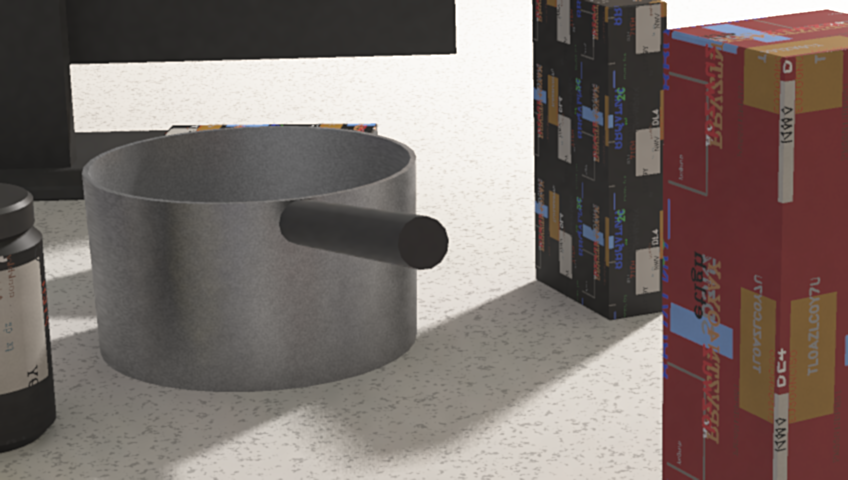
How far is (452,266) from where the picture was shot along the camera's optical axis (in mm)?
1209

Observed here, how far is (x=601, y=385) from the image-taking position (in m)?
1.005

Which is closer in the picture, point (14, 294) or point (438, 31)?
point (14, 294)

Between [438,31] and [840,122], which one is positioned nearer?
[840,122]

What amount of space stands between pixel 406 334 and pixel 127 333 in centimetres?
14.1

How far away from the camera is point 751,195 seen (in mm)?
665

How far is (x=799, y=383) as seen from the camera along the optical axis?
0.671m

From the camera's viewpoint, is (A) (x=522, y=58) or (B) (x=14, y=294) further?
(A) (x=522, y=58)

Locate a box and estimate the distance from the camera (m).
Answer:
(599, 152), 1.086 m

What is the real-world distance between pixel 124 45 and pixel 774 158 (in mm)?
853

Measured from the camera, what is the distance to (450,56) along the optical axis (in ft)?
6.067

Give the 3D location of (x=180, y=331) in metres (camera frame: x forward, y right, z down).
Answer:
(1.007, -0.118, 0.044)

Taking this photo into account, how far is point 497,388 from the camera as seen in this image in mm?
1005

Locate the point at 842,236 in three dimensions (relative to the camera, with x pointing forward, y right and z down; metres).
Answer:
(0.665, 0.134, -0.001)

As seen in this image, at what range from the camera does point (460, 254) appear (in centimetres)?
123.3

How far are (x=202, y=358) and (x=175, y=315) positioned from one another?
0.025 meters

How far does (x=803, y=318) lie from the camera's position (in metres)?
0.665

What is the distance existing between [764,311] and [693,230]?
4.3 cm
